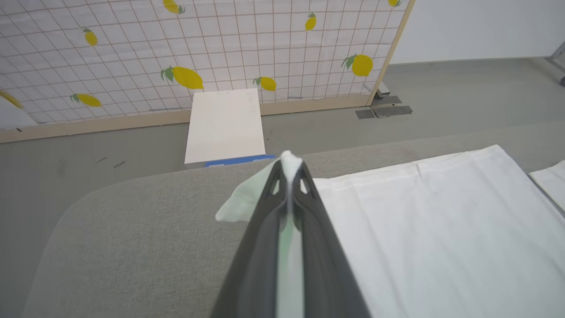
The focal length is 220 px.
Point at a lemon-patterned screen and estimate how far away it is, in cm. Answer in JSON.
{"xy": [198, 53], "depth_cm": 63.7}
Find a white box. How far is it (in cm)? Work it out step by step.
Position in the image: (224, 126)
Edges: (189, 128), (260, 120)
Apparent span = sqrt((260 - 189)^2 + (128 - 120)^2) = 71 px
Actual span: about 22.4 cm
Depth = focal length * actual span / apparent span = 220 * 22.4 / 71 = 69.4 cm
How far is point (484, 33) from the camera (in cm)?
94.2
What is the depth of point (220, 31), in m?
0.595
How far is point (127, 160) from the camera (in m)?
0.754
